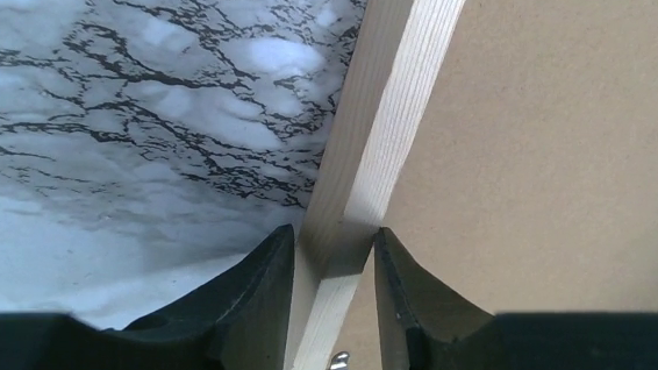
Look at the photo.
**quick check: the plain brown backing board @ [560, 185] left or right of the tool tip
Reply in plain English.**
Right.

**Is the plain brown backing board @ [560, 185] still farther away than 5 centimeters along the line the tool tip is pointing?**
No

